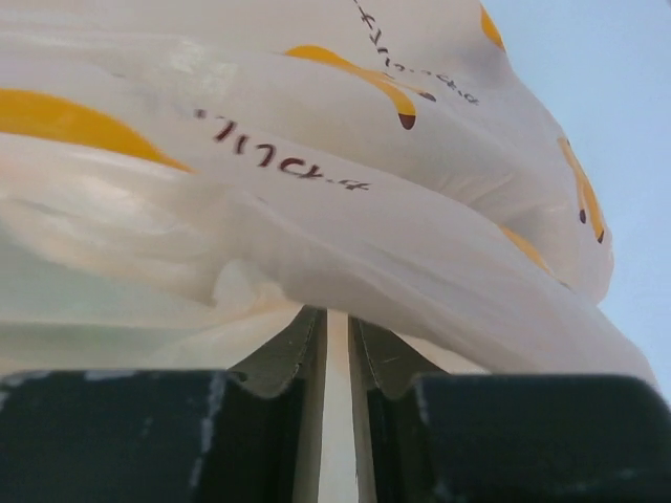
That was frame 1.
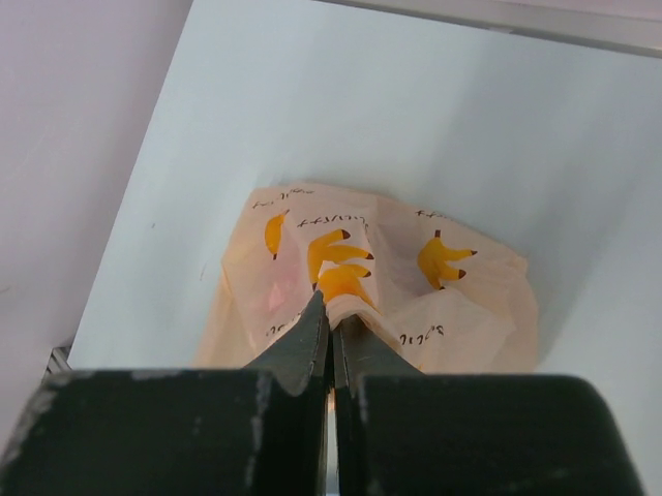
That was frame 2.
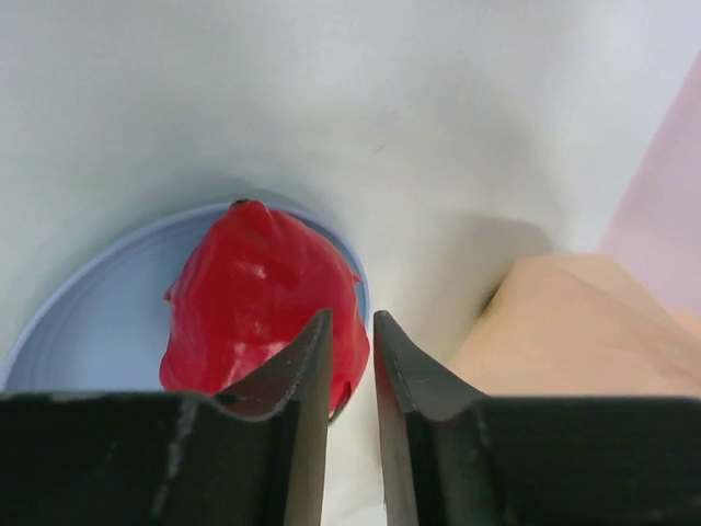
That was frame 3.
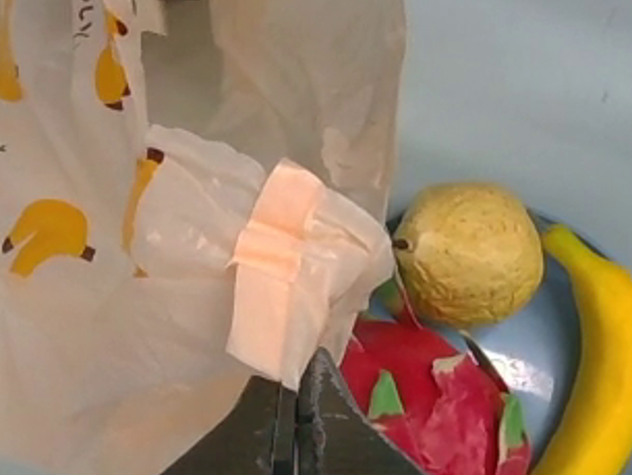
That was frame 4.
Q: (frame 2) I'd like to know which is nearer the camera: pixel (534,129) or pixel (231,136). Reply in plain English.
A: Pixel (534,129) is nearer the lens.
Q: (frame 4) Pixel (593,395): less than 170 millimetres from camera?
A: no
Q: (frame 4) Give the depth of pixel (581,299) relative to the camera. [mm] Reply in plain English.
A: Its depth is about 415 millimetres.
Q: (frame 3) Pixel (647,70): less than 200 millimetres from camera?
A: no
